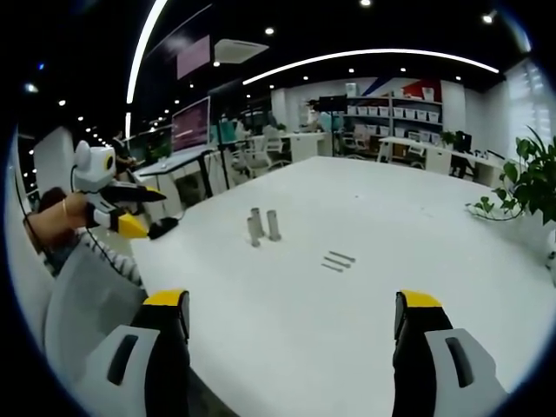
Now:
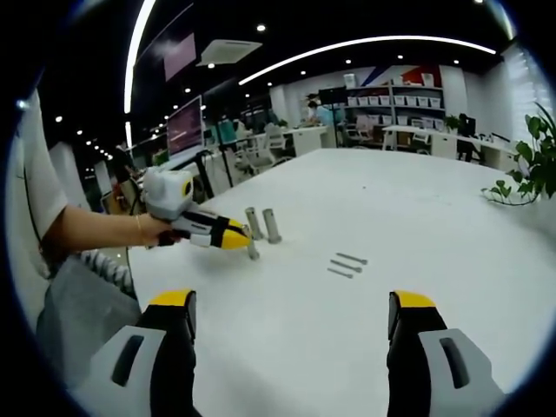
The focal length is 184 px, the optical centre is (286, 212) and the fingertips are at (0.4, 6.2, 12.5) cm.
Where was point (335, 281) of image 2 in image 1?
[327, 276]
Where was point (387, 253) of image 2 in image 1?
[373, 254]
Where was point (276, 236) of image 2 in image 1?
[276, 235]
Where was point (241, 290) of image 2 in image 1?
[242, 280]
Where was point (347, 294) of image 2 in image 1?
[338, 288]
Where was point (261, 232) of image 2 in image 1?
[263, 230]
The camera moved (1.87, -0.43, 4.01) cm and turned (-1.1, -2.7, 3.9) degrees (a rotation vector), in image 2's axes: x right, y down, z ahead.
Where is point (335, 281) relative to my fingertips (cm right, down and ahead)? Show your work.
In image 1: (327, 276)
Lens distortion: too large to triangulate
Estimated depth ≈ 23.9 cm
Right of the camera ≈ 6.8 cm
Down from the camera ≈ 9.7 cm
From the fingertips = (right, down, depth) - fingertips = (6.8, 9.7, 23.9) - (0.4, 6.2, 12.5) = (6.4, 3.5, 11.4) cm
If I closed now, would that point be between the fingertips? no
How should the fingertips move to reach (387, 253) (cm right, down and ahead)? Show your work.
In image 1: (373, 254)
Lens distortion: too large to triangulate
Estimated depth ≈ 26.2 cm
Right of the camera ≈ 16.3 cm
Down from the camera ≈ 6.6 cm
From the fingertips = (right, down, depth) - fingertips = (16.3, 6.6, 26.2) - (0.4, 6.2, 12.5) = (15.9, 0.4, 13.7) cm
If I closed now, would that point be between the fingertips? no
